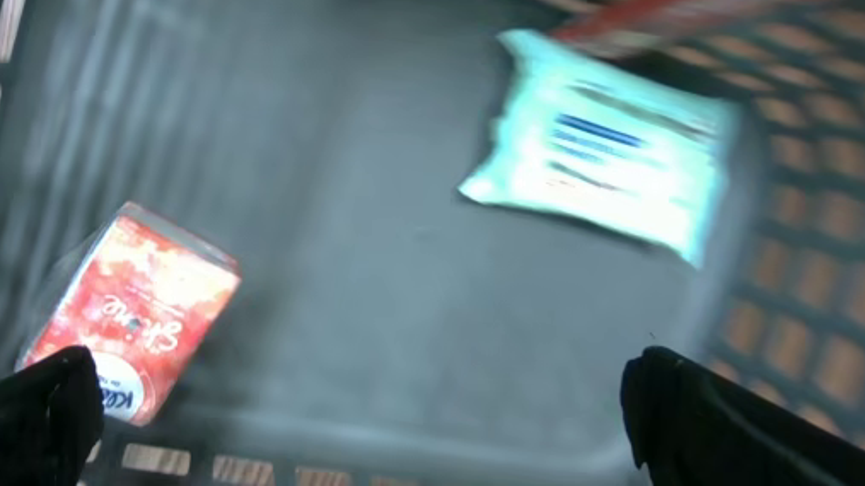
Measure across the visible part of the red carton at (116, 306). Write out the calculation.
Real size ≈ 5.3 cm
Edges: (71, 278), (192, 353)
Apparent size = √((192 − 71)² + (353 − 278)²) = 142 px
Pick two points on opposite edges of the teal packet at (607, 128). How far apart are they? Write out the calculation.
Real size ≈ 6.5 cm
Edges: (581, 216), (624, 72)
Apparent size = √((624 − 581)² + (216 − 72)²) = 150 px
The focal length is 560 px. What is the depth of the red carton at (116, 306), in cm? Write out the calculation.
Distance = focal length × real size ÷ apparent size = 560 × 5.3 ÷ 142 = 20.9 cm
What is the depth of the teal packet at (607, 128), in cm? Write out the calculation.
Distance = focal length × real size ÷ apparent size = 560 × 6.5 ÷ 150 = 24.3 cm
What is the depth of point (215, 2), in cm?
22.1
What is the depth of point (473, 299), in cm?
27.0
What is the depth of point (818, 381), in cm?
25.2
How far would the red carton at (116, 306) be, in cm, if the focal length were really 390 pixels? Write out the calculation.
Distance = focal length × real size ÷ apparent size = 390 × 5.3 ÷ 142 = 14.6 cm
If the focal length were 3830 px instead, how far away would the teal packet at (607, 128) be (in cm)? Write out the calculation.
Distance = focal length × real size ÷ apparent size = 3830 × 6.5 ÷ 150 = 166.0 cm
